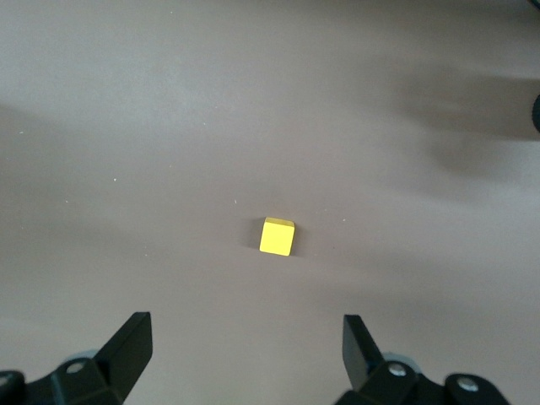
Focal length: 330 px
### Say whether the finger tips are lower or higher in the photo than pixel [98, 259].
lower

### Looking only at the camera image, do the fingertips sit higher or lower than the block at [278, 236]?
lower

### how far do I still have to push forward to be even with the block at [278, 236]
about 36.5 cm

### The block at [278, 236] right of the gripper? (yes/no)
yes

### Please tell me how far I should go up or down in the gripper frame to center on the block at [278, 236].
3.6 cm down

